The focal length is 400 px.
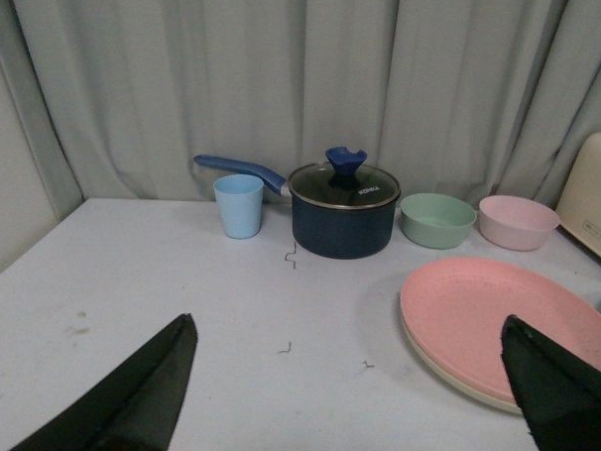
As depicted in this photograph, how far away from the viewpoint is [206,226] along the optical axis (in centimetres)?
66.0

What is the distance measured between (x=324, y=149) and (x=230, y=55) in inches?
8.01

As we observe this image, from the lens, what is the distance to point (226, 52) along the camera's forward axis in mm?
576

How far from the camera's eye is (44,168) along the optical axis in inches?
24.79

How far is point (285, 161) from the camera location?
2.206 feet

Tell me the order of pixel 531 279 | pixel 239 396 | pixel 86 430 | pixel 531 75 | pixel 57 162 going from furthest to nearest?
pixel 57 162
pixel 531 75
pixel 531 279
pixel 239 396
pixel 86 430

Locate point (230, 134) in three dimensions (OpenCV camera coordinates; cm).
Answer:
(-11.3, -14.8, 64.6)

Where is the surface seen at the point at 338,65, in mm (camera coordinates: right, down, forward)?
(56, -234, 584)

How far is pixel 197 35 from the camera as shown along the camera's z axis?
0.57m

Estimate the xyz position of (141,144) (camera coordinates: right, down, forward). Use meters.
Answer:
(-0.267, -0.137, 0.668)

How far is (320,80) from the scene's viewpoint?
59.4 centimetres

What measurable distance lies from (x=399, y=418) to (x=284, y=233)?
35.1cm

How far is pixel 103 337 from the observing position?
44.5cm

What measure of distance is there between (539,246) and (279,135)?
0.45 meters

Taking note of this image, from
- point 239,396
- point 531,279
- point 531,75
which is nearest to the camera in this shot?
point 239,396

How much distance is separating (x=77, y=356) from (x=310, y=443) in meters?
0.27

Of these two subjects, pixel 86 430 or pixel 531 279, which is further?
pixel 531 279

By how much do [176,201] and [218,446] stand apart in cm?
49.5

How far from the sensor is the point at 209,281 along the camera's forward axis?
53.1 centimetres

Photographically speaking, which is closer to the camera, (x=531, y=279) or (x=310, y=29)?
(x=531, y=279)

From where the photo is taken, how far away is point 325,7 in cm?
53.8

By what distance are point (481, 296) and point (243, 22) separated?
19.20 inches

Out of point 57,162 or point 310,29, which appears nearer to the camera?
point 310,29
